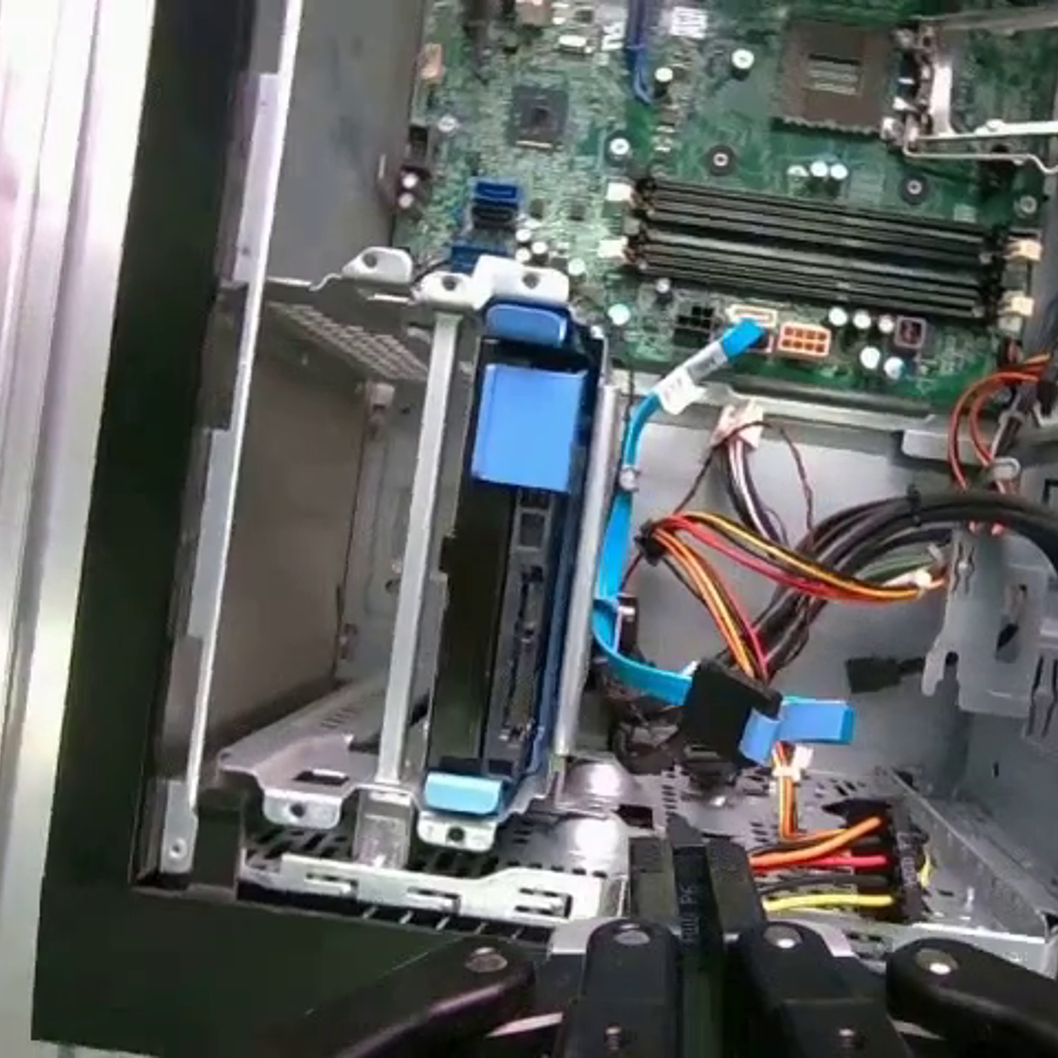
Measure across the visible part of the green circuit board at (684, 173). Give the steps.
Physical size: about 23.6 cm
Opposite edges: (421, 141), (1036, 216)
Size in pixels = sqrt((1036 - 421)^2 + (216 - 141)^2) = 620 px
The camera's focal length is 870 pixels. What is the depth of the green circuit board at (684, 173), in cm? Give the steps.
Depth = focal length * physical size / size in pixels = 870 * 23.6 / 620 = 33.1 cm
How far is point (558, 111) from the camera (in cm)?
33.1
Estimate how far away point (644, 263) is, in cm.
32.7
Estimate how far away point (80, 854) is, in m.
0.179
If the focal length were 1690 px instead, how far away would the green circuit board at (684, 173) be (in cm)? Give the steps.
Depth = focal length * physical size / size in pixels = 1690 * 23.6 / 620 = 64.3 cm
